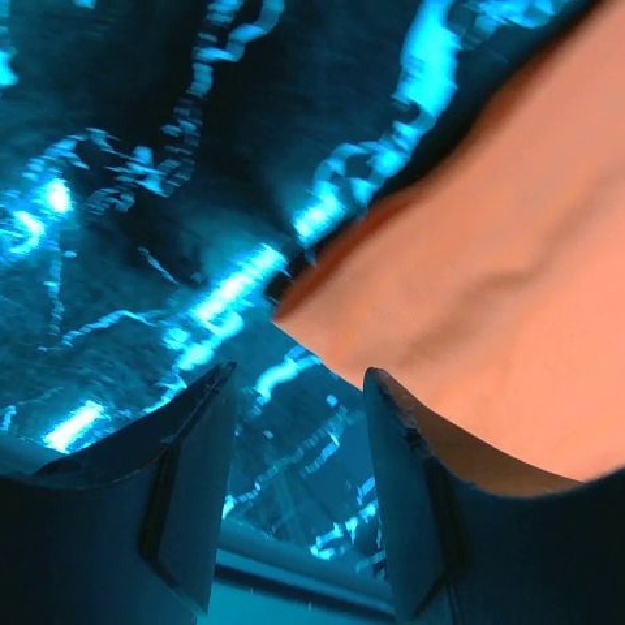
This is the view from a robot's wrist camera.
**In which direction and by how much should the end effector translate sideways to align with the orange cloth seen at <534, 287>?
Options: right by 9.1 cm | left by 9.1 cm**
right by 9.1 cm

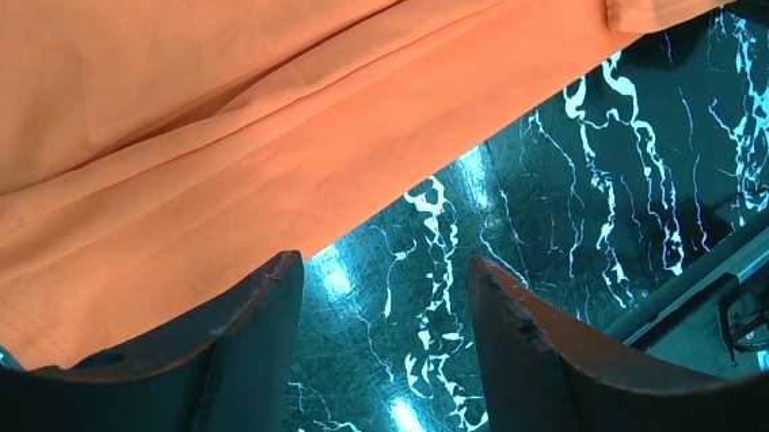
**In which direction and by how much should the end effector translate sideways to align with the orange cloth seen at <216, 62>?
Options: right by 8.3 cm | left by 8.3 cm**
left by 8.3 cm

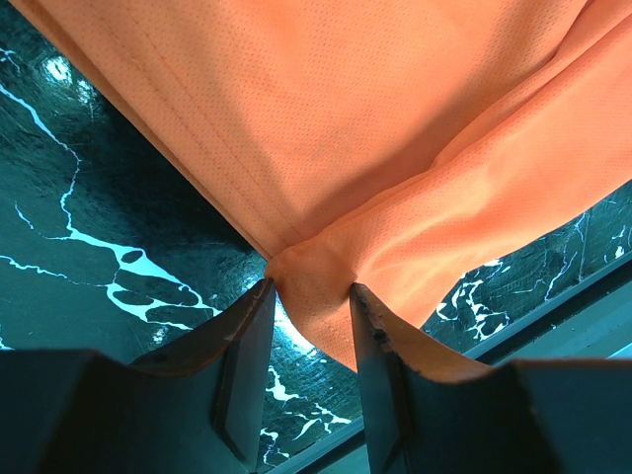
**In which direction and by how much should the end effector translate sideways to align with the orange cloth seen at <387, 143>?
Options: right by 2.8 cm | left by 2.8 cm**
right by 2.8 cm

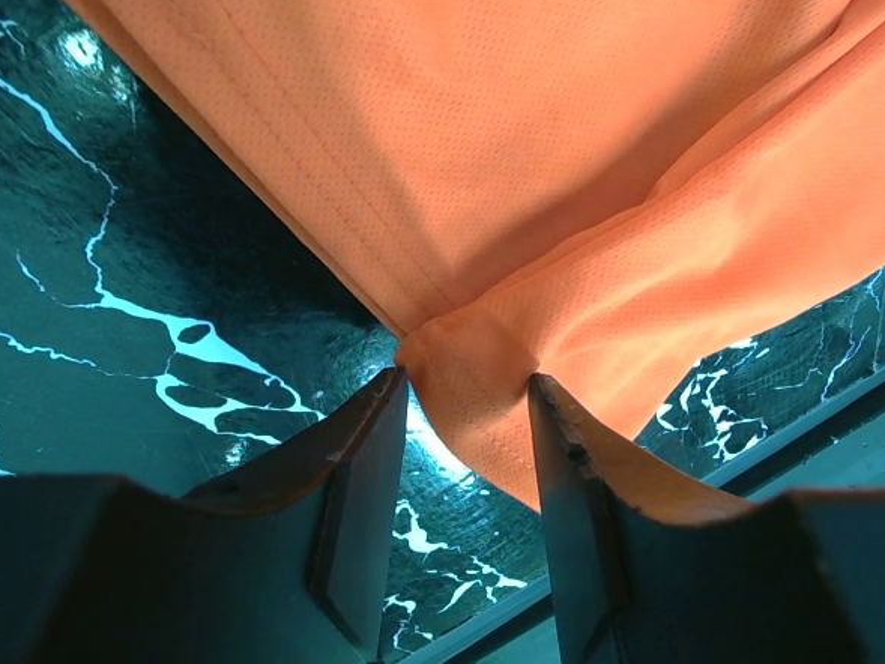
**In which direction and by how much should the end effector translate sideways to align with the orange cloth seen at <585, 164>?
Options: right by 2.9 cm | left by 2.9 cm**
right by 2.9 cm

